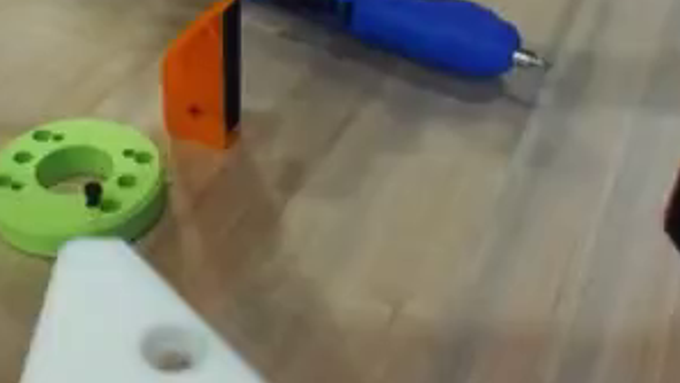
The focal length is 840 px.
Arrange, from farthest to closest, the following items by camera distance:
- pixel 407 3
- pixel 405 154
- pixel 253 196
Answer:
pixel 407 3 > pixel 405 154 > pixel 253 196

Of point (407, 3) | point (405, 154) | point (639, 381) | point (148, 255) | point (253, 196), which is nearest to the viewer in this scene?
point (639, 381)

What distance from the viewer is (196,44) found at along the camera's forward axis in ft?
1.40

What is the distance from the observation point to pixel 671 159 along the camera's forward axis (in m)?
0.48

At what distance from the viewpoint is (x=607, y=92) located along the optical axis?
1.750 feet

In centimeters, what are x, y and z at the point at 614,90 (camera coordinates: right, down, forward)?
(17.1, -6.4, 53.4)

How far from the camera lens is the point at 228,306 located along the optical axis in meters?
0.38

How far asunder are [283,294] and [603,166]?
8.01 inches

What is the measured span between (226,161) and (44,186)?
0.10 m

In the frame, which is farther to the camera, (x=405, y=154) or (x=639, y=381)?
(x=405, y=154)

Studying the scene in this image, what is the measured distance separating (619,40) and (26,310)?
0.43 metres

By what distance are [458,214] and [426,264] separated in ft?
0.14

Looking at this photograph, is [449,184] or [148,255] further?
[449,184]

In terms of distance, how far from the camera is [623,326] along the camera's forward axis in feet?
1.27

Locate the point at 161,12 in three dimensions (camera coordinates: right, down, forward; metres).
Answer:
(-0.125, -0.125, 0.572)

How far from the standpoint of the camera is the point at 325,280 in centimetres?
39.1

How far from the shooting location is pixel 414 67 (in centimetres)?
53.9

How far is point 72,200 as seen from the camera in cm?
38.9

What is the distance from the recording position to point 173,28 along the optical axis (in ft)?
1.82

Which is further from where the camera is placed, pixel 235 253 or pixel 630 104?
pixel 630 104

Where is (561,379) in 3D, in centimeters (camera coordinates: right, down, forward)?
(9.2, 7.8, 36.1)

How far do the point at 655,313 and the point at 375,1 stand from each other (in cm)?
25.0

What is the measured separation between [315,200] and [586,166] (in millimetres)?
155
